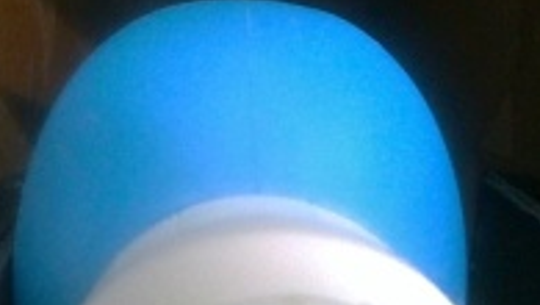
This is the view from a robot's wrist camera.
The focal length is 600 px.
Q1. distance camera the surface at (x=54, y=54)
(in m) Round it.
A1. ~0.12 m

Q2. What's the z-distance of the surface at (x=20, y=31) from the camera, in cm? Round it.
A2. ~10 cm

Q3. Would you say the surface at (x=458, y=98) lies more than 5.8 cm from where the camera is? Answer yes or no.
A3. yes

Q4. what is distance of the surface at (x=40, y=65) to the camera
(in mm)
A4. ~107 mm

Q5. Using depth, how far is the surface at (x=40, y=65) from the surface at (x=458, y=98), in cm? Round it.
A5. ~8 cm

